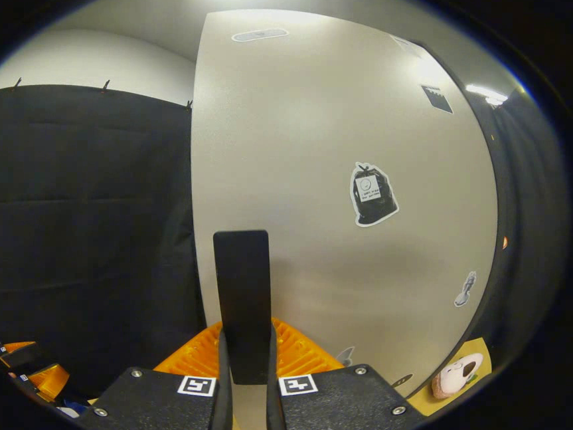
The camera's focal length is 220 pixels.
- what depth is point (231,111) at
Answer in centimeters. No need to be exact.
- Roughly 18 centimeters.
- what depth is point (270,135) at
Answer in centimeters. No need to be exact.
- Roughly 17 centimeters.
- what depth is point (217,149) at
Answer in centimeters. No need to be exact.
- Roughly 19 centimeters.
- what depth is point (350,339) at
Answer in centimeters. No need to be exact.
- Roughly 16 centimeters.
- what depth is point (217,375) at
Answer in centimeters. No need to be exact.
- Roughly 6 centimeters.
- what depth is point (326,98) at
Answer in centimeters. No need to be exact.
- Roughly 16 centimeters.
